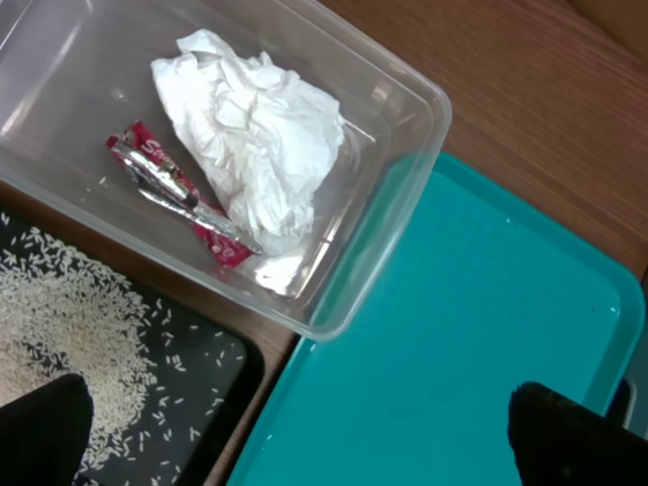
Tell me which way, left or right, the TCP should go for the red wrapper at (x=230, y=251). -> Left.
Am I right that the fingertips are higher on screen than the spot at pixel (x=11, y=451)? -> Yes.
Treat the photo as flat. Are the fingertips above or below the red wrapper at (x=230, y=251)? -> Below.
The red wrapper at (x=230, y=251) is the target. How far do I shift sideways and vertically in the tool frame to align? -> Left 5.7 cm, then down 8.3 cm.
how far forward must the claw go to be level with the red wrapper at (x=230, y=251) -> Approx. 23.3 cm.
